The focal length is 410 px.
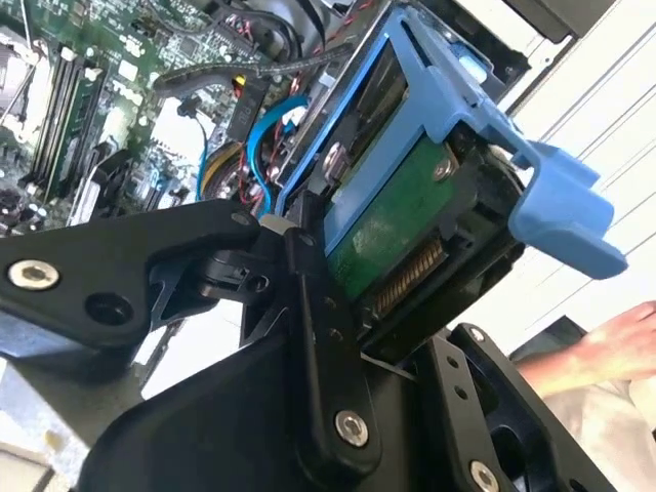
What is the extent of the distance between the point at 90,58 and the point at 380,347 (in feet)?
1.19

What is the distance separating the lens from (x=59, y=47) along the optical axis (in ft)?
1.09

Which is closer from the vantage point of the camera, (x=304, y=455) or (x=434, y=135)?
(x=304, y=455)

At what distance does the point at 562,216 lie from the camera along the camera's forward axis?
0.241 ft

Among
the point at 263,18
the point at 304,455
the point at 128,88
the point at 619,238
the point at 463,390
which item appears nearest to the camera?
the point at 304,455

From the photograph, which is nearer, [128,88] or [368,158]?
[368,158]

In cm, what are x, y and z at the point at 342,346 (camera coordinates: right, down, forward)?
(0.3, 2.1, 8.1)

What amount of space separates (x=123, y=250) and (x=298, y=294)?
3.7 centimetres

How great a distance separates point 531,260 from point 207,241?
40.5 cm

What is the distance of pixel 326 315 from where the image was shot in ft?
0.29

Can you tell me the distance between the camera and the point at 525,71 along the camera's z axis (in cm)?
18.1

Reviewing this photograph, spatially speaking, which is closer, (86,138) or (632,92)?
(632,92)

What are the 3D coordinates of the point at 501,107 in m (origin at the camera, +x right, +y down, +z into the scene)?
(0.082, -0.064, 0.189)

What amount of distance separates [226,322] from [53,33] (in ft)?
0.92

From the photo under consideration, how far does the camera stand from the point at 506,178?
3.33 inches

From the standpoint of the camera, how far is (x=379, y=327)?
10.2 centimetres

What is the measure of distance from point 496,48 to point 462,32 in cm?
1.7

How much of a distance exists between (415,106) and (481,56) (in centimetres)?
10.3

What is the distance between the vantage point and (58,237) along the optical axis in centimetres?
7.2

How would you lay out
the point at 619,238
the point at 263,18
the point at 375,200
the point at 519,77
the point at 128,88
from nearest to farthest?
the point at 375,200 → the point at 519,77 → the point at 263,18 → the point at 128,88 → the point at 619,238

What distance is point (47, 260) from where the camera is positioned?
0.220 feet

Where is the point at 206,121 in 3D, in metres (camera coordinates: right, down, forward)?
(-0.105, -0.107, 0.354)

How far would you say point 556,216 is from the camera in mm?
73
